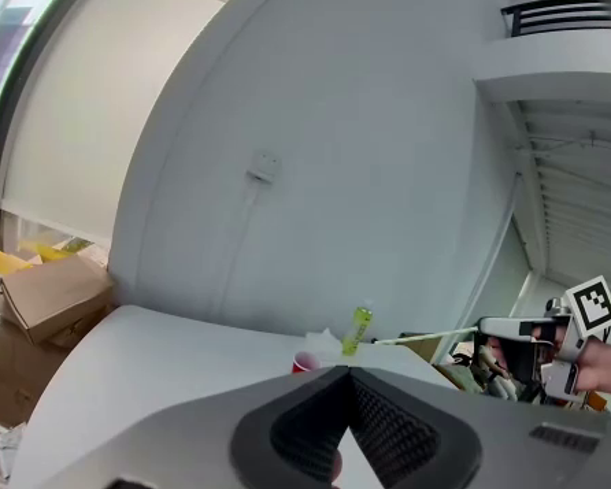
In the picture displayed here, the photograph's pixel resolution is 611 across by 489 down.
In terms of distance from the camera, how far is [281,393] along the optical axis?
7.4 centimetres

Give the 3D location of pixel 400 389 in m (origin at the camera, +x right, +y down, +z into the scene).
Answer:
(0.040, 0.063, 0.070)

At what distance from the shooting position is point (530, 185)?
1.386 metres

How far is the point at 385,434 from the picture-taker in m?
0.060

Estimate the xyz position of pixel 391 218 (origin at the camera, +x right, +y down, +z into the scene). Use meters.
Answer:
(0.373, -0.123, 0.864)

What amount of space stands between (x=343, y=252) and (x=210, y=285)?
1.618 ft

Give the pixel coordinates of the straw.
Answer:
(430,333)

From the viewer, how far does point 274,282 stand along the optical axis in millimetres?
732

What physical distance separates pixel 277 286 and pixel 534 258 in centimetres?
500.7

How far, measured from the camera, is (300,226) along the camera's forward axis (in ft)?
2.368

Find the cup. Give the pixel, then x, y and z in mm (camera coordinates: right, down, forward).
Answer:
[306,363], at (-7, 293, 465)

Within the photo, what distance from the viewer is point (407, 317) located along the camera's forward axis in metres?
1.103

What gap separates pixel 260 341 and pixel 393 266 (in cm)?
70.2

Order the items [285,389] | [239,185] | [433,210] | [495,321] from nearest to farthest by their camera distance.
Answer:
[285,389], [495,321], [239,185], [433,210]

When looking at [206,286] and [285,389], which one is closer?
[285,389]

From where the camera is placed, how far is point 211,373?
40.8 cm

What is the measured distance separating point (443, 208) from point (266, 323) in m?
1.072

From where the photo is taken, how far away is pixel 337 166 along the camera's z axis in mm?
715
